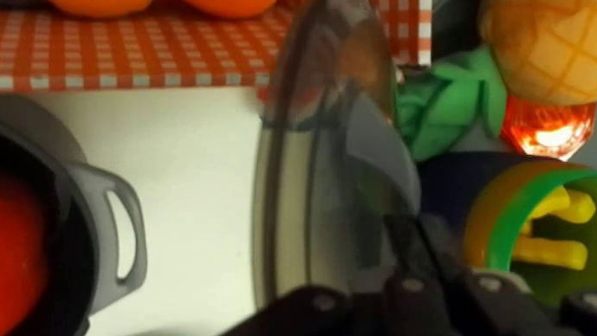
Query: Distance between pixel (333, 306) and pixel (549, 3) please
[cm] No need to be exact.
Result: 23cm
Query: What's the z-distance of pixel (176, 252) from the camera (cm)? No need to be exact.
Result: 33cm
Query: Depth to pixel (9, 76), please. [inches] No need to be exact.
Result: 8in
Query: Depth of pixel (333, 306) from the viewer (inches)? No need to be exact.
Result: 5in
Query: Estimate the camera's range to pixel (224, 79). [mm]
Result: 222mm
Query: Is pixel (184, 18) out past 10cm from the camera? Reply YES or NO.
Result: YES
